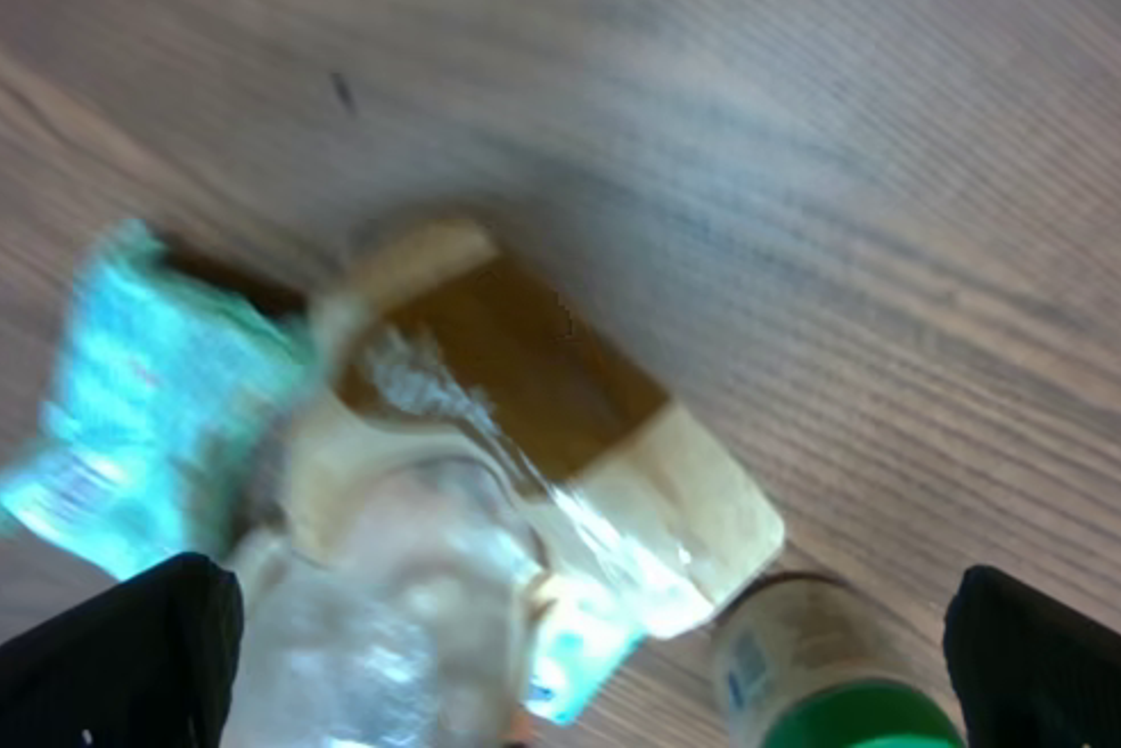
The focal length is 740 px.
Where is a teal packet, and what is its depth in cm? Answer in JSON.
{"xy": [185, 361], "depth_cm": 22.0}
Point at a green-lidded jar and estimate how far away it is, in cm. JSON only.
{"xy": [814, 692], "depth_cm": 22.6}
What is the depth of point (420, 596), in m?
0.21
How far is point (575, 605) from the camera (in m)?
0.24
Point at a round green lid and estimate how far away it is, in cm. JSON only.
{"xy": [853, 712], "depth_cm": 21.5}
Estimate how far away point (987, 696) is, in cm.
8.7
